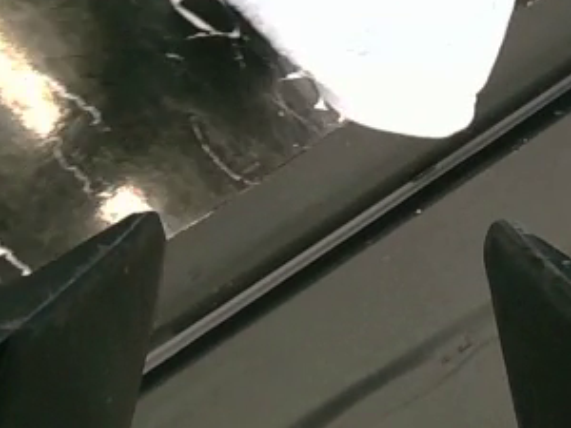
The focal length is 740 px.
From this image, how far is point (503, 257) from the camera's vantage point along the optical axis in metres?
0.140

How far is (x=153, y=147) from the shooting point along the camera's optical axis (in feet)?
0.785

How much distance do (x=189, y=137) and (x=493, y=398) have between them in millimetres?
162

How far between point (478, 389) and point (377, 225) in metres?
0.084

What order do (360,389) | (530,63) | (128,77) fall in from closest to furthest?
(128,77)
(530,63)
(360,389)

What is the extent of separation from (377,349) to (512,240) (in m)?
0.154

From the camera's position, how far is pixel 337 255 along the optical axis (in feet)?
0.878

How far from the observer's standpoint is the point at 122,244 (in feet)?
0.414

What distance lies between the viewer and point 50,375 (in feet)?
0.314

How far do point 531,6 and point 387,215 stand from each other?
0.291 feet

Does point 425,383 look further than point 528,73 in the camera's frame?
Yes

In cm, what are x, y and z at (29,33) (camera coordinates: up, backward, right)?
(5.3, -21.9, -7.5)

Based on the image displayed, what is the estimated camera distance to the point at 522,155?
0.863 ft

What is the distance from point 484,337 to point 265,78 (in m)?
0.134

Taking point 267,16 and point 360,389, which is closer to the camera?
point 267,16

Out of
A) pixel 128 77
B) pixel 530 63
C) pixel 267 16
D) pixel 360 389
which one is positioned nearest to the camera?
pixel 267 16

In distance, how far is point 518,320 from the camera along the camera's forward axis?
0.425 ft

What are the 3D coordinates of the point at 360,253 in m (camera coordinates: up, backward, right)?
(-0.014, -0.267, 0.027)

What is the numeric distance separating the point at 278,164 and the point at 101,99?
0.061 m

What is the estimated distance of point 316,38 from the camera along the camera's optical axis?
0.211 meters

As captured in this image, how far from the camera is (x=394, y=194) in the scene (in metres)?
0.265

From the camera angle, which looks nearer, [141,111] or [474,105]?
[141,111]

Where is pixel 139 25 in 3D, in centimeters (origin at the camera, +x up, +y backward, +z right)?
(5.7, -22.3, -4.4)
